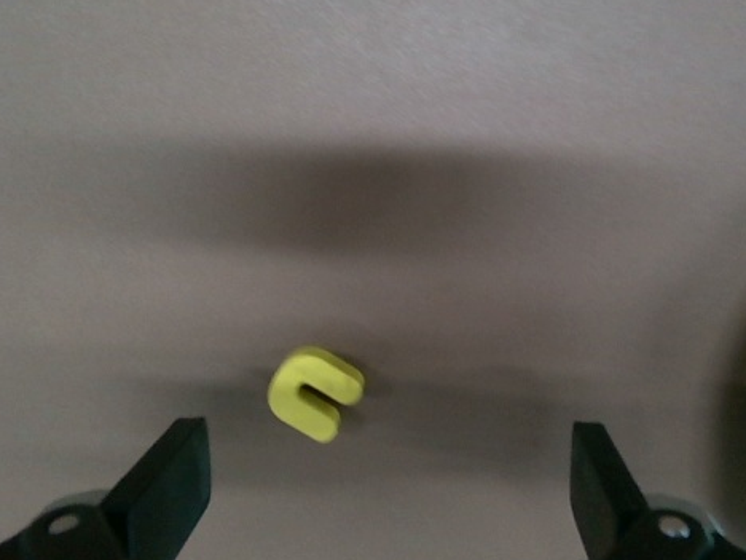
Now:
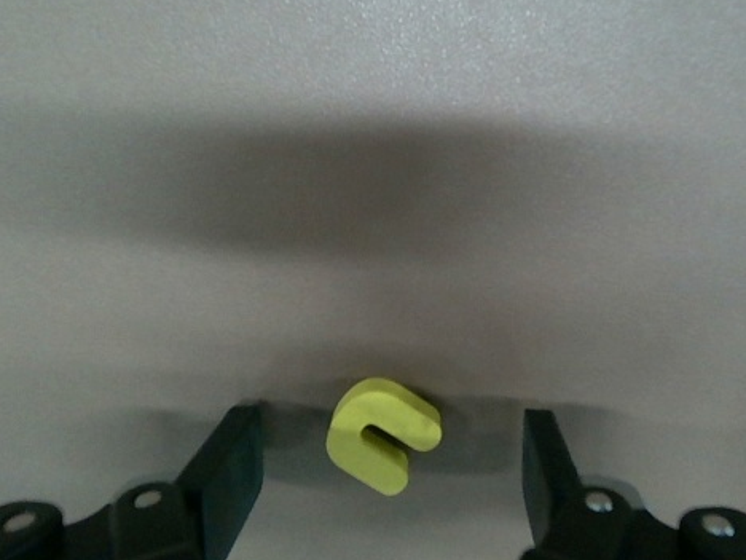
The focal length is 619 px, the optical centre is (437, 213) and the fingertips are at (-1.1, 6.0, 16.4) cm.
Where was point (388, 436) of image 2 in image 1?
[319, 393]
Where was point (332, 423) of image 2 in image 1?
[272, 382]
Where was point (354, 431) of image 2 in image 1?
[291, 389]
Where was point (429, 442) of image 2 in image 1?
[352, 398]
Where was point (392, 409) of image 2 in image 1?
[321, 370]
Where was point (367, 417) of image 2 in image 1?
[301, 377]
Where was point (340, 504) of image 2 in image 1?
[284, 451]
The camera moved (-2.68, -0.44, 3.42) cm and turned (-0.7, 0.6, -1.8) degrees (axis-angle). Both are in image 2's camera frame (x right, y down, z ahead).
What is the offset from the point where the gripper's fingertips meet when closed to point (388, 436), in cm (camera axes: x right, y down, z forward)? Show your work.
In image 1: (319, 393)
Lens distortion: small
Corrected for the turn = (319, 393) rotated by (0.7, -0.6, 1.8) degrees = (307, 381)
Disparity in x = 307 - 388 = -81 px
Pixels from centre = 307 - 437 = -130 px
Depth = (focal length * move right - pixels from centre * move ahead) / disparity = (619 * (-2.68) - (-130) * 3.42) / (-81) = (-1658.92 - (-444.6)) / (-81) = -1214.32 / (-81) = 15.0 cm
Right of the camera = (x - centre x) * depth / focal length = (388 - 437) * 15.0 / 619 = -1.2 cm
Down from the camera = (y - centre y) * depth / focal length = (436 - 213) * 15.0 / 619 = 5.4 cm
From the fingertips = (right, down, depth) - fingertips = (-1.2, 5.4, 15.0) - (-1.1, 6.0, 16.4) = (-0.1, -0.6, -1.4) cm
Between the fingers? yes
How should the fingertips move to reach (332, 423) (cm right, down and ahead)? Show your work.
In image 1: (272, 382)
Lens distortion: small
Corrected for the turn = (272, 382) rotated by (0.7, -0.6, 1.8) degrees = (260, 369)
Disparity in x = 260 - 332 = -72 px
Pixels from centre = 260 - 437 = -177 px
Depth = (focal length * move right - pixels from centre * move ahead) / disparity = (619 * (-2.68) - (-177) * 3.42) / (-72) = (-1658.92 - (-605.34)) / (-72) = -1053.58 / (-72) = 14.6 cm
Right of the camera = (x - centre x) * depth / focal length = (332 - 437) * 14.6 / 619 = -2.5 cm
Down from the camera = (y - centre y) * depth / focal length = (423 - 213) * 14.6 / 619 = 5.0 cm
From the fingertips = (right, down, depth) - fingertips = (-2.5, 5.0, 14.6) - (-1.1, 6.0, 16.4) = (-1.4, -1.0, -1.8) cm
Between the fingers? maybe
